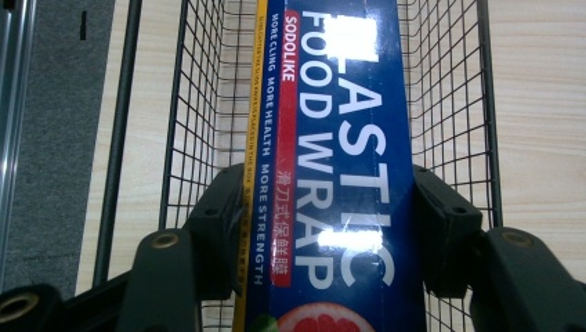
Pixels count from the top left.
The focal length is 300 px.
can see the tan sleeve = No.
the long blue plastic-wrap box depth value = 84mm.
distance between pixel (100, 68) and pixel (514, 87) = 1060mm.
